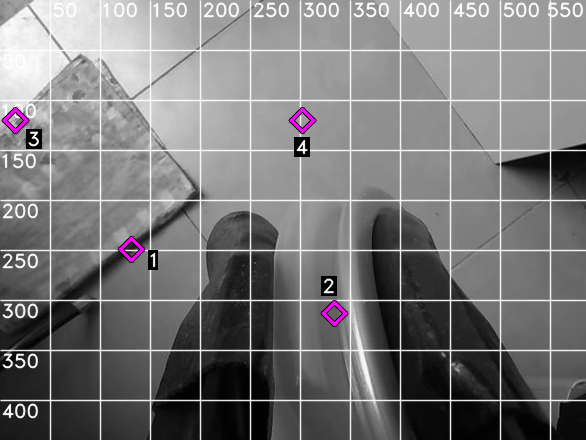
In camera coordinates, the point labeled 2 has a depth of 0.074 m.
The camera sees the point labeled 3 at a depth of 0.643 m.
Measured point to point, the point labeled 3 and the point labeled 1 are 0.301 m apart.
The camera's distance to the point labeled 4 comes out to 0.654 m.
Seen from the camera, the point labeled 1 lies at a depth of 0.656 m.
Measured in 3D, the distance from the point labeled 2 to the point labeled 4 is 0.611 m.
